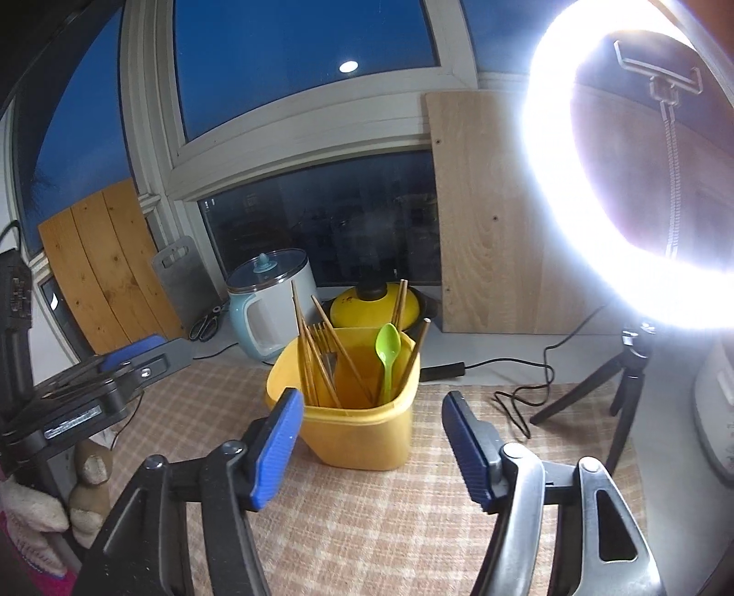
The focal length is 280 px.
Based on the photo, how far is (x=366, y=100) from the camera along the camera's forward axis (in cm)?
35.9

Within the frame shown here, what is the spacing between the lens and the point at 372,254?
0.602 m

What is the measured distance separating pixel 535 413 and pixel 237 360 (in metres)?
0.541

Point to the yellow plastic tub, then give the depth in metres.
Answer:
[353, 427], 0.231 metres

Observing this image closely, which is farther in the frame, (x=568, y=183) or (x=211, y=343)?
(x=211, y=343)

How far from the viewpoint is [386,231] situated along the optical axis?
56.4cm

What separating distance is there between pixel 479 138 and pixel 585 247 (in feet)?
0.806

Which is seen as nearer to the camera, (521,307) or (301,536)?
(301,536)

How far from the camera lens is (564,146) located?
0.957 ft

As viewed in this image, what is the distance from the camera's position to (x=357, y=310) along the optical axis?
432mm

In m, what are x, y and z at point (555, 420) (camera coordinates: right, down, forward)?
(0.254, 0.139, 0.307)

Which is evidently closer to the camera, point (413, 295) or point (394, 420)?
point (394, 420)

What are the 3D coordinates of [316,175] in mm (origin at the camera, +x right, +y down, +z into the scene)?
(-109, -294, 521)

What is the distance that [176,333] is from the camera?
1.955 feet

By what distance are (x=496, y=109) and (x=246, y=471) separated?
47.7 cm

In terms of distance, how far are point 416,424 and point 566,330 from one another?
33.4 centimetres

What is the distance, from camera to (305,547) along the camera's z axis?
9.09 inches

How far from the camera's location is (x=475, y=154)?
0.347m
